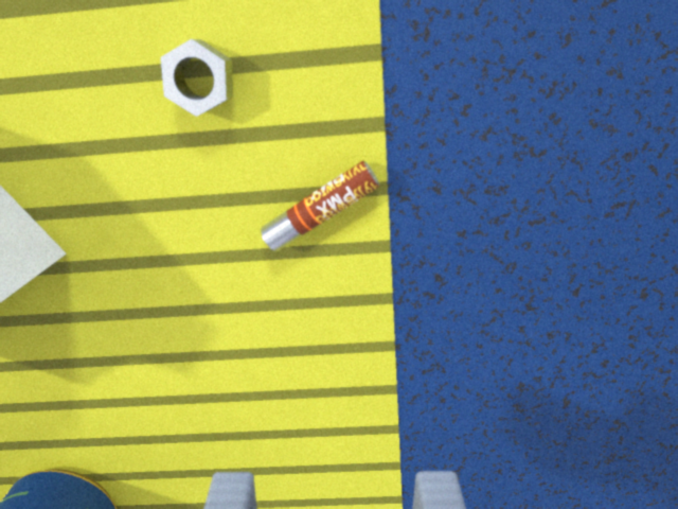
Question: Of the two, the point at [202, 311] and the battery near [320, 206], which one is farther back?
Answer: point at [202, 311]

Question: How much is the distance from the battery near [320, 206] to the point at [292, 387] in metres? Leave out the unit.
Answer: 0.087

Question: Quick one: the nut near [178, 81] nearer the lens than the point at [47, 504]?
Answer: Yes.

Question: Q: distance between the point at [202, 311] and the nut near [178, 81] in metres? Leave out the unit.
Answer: 0.088

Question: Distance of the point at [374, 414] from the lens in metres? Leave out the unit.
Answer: 0.212

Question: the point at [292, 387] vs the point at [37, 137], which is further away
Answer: point at [292, 387]

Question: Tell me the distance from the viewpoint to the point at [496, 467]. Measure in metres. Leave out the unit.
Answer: 0.223

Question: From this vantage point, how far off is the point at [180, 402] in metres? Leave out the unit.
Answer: 0.212

